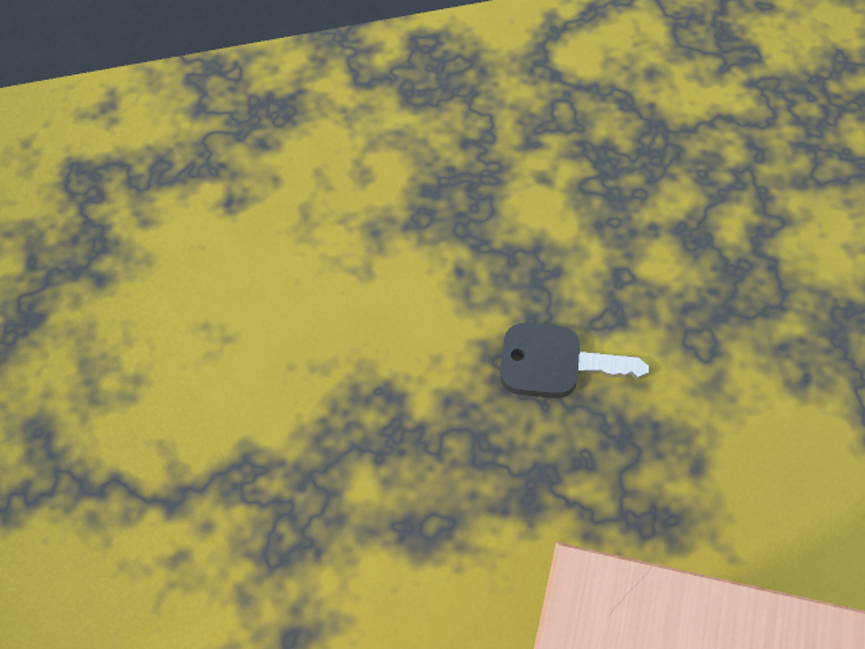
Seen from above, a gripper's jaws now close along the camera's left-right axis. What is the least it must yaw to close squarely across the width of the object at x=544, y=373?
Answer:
~78 degrees
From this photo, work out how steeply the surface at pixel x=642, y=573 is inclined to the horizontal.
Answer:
~0 degrees
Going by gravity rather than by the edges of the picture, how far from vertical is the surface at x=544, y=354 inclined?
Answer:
~90 degrees
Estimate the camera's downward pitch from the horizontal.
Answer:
~59 degrees
